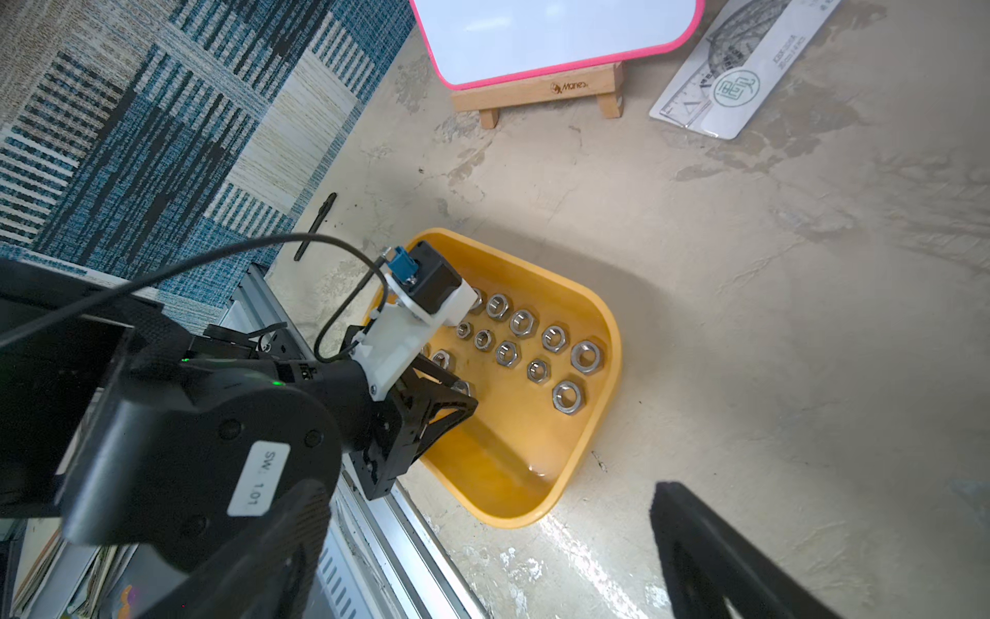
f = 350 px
Q: How far left or right should I steer the arm to line up with the silver nut @ (565, 392)?
A: Right by 0.063 metres.
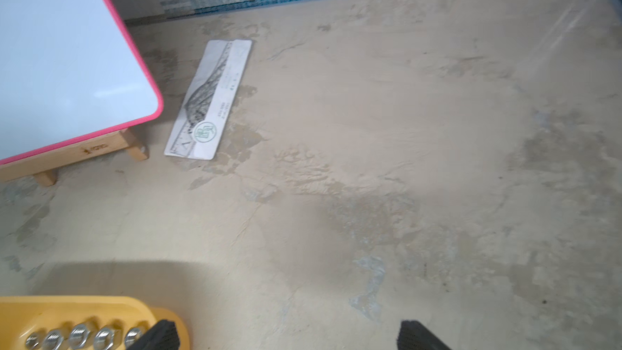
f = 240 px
Q: How far left or right should I steer the arm to line up with the silver nut @ (107, 338)?
A: Left by 0.204 metres.
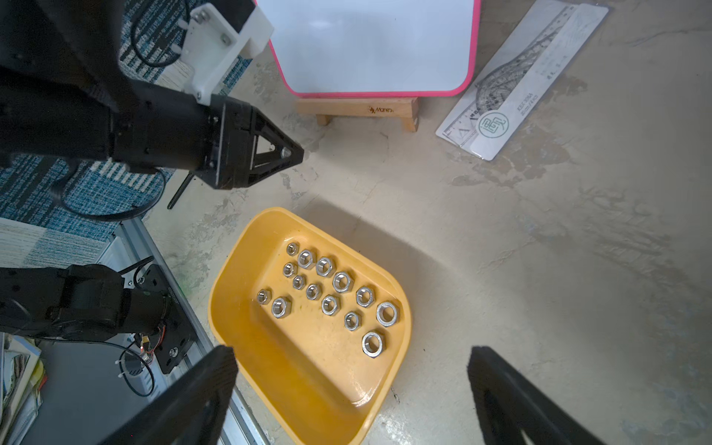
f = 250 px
Q: How far left or right should I steer the arm to line up with the silver nut @ (283, 303)?
A: Left by 0.098 metres.
